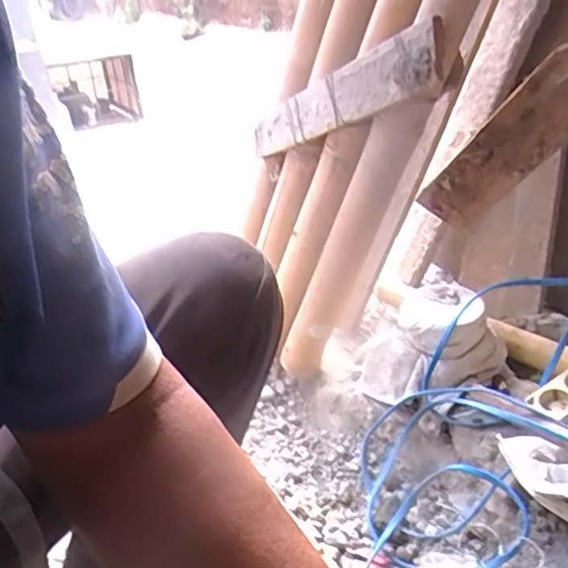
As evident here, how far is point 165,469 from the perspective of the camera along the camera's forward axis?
30.8 centimetres

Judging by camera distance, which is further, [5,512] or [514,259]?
[514,259]

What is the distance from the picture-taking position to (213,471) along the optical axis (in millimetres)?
310

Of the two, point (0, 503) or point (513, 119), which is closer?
point (0, 503)

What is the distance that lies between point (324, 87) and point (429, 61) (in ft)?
0.60

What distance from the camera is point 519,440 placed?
76.3cm

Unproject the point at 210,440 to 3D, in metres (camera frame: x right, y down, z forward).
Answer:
(-0.038, 0.080, 0.316)

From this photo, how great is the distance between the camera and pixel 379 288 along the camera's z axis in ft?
4.01

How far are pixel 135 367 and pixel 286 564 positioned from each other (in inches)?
4.77

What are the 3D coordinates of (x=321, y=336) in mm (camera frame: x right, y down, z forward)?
(61, 86, 1015)

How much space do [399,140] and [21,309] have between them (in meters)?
0.69

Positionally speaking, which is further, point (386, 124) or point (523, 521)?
point (386, 124)

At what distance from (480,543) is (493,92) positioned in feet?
2.22

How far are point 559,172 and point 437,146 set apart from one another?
0.755ft

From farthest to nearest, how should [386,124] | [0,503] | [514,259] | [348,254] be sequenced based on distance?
[514,259] > [348,254] > [386,124] > [0,503]

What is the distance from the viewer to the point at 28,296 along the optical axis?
0.25 metres

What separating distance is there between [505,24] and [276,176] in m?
0.44

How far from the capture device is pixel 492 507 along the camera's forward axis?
0.81 metres

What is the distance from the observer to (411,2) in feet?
2.65

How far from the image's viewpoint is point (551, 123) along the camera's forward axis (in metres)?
0.82

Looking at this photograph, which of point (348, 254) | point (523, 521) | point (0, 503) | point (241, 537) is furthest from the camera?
point (348, 254)

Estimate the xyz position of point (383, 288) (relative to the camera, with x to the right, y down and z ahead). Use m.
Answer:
(0.194, 0.009, 1.218)

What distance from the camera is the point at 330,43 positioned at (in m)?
0.90
